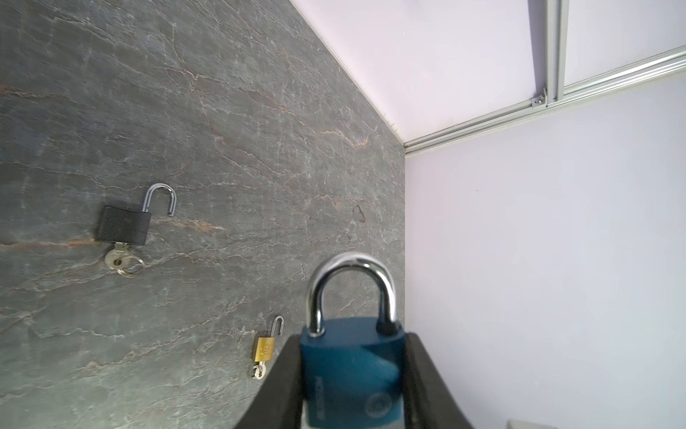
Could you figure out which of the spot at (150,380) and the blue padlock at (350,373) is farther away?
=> the spot at (150,380)
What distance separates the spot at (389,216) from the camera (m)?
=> 0.637 m
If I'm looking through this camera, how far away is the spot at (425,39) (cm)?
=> 51.8 cm
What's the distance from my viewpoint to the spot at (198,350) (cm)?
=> 25.2 cm
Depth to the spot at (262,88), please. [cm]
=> 36.1 cm
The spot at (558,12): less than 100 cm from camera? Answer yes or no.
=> yes
